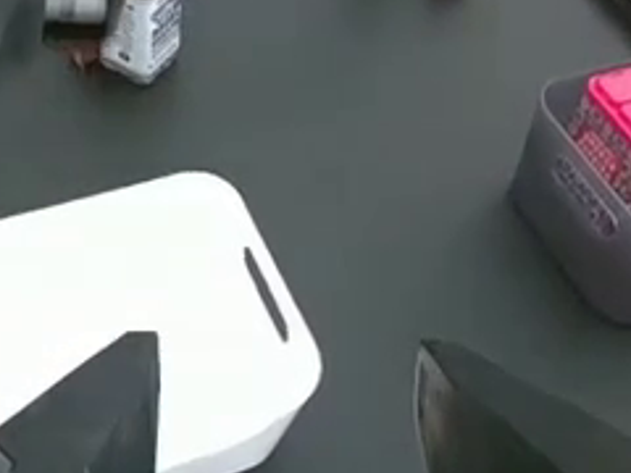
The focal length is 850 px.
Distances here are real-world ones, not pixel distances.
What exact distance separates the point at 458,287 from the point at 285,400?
181 millimetres

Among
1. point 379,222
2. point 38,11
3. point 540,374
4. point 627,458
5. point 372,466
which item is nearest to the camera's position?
point 627,458

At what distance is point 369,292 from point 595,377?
0.442 feet

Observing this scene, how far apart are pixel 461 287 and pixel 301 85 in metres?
0.187

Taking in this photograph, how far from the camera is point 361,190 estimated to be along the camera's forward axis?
558 mm

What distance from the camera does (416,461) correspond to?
0.455 meters

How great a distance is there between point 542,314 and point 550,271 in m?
0.033

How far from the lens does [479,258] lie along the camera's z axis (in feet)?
1.774

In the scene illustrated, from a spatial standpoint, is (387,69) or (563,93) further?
(387,69)

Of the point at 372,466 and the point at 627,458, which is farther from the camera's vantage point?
the point at 372,466

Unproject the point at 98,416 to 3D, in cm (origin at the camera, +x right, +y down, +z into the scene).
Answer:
(-2.0, 1.7, 7.7)

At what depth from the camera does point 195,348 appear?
400 millimetres

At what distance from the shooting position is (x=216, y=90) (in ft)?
1.936

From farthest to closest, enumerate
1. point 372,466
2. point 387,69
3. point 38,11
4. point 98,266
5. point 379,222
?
point 387,69 > point 379,222 > point 372,466 > point 98,266 > point 38,11

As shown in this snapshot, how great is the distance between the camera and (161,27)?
55.3 cm

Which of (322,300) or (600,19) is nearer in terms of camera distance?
(322,300)

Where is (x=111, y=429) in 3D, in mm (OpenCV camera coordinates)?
(-18, 17, 74)

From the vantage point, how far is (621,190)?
0.526 m

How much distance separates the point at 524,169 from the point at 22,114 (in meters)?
0.326

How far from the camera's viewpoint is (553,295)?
0.534 meters

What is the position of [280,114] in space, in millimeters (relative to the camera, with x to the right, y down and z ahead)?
(-26, -84, 586)

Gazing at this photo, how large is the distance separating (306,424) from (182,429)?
9.5cm

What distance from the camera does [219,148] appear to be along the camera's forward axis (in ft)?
1.836
